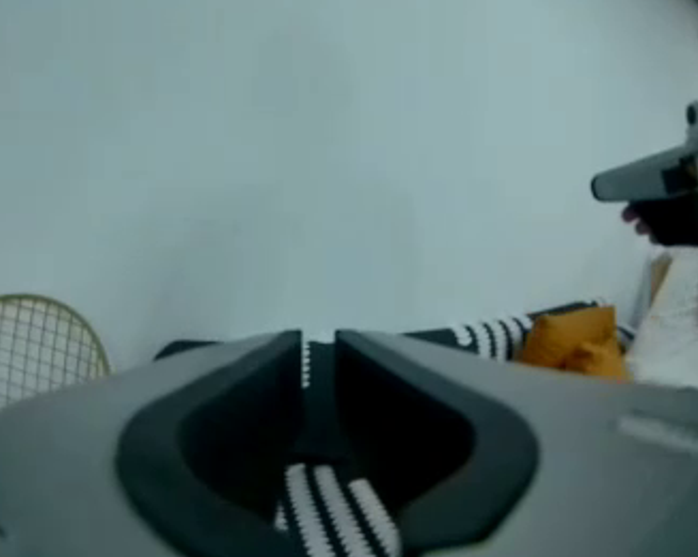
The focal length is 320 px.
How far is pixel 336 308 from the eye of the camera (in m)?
0.952

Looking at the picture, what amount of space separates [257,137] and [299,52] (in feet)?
0.845

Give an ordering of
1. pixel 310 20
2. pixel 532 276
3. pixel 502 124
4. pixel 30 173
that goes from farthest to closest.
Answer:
pixel 532 276
pixel 502 124
pixel 310 20
pixel 30 173

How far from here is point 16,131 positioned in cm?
45.5

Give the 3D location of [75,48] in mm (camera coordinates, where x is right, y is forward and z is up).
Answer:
(-634, 449, 494)

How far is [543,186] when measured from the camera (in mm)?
1035

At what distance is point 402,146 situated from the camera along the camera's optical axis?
2.806ft

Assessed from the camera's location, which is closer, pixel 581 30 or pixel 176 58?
pixel 176 58

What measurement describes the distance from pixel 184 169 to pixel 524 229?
1061mm

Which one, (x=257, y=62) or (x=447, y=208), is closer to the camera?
(x=257, y=62)

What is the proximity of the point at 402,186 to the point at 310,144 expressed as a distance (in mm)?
292

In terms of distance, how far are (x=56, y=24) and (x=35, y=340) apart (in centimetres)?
80.8

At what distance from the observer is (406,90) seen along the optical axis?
2.642 ft

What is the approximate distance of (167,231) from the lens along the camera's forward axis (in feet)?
2.311

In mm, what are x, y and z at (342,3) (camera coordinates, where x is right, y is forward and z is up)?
(7, 662, 733)

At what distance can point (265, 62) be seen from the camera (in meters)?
0.651

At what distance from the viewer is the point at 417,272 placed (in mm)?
976

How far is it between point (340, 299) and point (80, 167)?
766mm

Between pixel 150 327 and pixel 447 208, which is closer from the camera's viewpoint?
pixel 150 327

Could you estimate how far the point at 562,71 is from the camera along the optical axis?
3.194ft

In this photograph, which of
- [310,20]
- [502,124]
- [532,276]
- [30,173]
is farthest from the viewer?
[532,276]

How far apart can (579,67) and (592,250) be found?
739mm

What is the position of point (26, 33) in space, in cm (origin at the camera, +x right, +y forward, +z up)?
(-75.6, 37.3, 51.7)
